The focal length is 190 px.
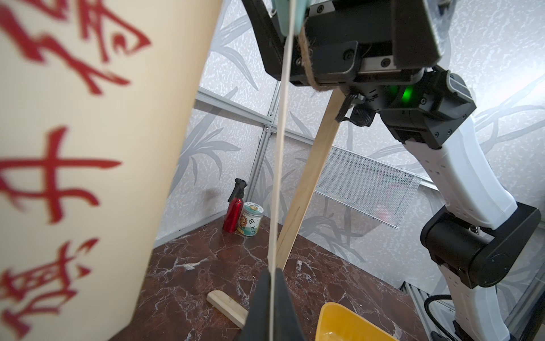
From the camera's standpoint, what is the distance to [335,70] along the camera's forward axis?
136mm

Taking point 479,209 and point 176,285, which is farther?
point 176,285

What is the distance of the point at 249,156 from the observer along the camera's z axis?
0.87 meters

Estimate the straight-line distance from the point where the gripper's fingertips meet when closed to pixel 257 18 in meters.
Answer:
0.14

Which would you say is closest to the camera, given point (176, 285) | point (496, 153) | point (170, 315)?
point (170, 315)

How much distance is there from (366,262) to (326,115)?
0.76 metres

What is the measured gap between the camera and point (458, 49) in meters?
0.64

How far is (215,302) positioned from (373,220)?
2.139ft

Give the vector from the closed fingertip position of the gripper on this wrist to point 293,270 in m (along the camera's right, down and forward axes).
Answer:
(0.067, 0.241, 0.494)

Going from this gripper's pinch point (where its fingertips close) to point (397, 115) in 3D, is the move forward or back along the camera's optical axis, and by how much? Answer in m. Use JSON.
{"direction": "forward", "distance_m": 0.133}

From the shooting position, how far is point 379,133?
0.75 m

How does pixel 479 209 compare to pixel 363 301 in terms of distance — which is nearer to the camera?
pixel 479 209

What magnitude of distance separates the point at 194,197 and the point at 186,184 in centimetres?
6.9

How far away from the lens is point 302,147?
86.5 cm

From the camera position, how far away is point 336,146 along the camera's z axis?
792mm

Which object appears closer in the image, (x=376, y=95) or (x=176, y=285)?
(x=376, y=95)

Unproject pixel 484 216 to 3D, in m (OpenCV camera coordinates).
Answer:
(0.309, 0.063, 0.275)

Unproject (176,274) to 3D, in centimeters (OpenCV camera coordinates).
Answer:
(-22.0, 22.7, 44.3)

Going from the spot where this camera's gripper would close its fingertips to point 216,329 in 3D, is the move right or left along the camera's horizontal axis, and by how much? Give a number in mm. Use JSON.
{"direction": "left", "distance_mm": 104}

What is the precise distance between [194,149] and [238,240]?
30.9 cm

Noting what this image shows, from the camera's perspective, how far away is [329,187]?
0.82 m

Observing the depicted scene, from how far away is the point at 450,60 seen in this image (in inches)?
25.63

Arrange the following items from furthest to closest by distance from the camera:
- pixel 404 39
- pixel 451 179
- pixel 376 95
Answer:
1. pixel 451 179
2. pixel 376 95
3. pixel 404 39

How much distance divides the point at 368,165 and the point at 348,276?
386 mm

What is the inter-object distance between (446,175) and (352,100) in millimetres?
175

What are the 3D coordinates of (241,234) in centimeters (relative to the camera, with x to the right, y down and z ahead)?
(-10.6, 21.6, 67.7)

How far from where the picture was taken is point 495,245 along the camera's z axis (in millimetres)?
273
